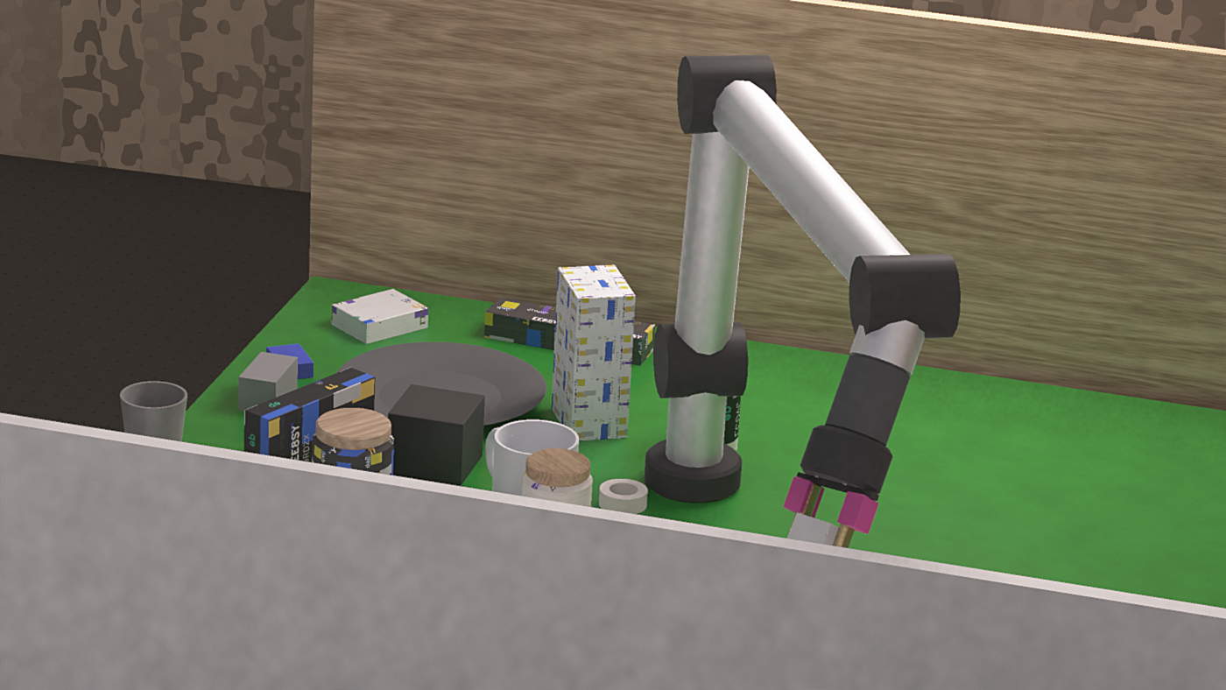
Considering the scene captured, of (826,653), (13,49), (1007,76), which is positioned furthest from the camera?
(13,49)

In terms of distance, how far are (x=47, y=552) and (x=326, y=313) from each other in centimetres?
91.4

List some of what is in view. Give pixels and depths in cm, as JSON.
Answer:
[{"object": "box", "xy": [379, 316], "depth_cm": 426.1}, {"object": "block", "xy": [267, 379], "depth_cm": 403.5}]

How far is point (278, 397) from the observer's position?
153.15 inches

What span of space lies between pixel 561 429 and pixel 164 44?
312.0 centimetres

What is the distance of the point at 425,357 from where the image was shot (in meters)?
4.19

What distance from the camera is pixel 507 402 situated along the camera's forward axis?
4.10 m

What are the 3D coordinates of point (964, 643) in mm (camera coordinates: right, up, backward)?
(326, -277, -3255)

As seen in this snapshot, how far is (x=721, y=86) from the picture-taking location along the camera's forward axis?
367.1 cm

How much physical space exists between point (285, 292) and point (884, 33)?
239.6 cm

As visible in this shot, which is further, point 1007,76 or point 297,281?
point 297,281

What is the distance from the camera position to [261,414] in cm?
384.5

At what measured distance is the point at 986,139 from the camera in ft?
13.68

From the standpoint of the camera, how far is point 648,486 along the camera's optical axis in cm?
391.1

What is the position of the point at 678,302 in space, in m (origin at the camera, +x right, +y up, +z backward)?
(0.071, 0.046, -3.832)

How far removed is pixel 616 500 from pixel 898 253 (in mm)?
572

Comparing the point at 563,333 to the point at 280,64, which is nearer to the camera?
the point at 563,333

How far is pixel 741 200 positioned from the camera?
147.86 inches
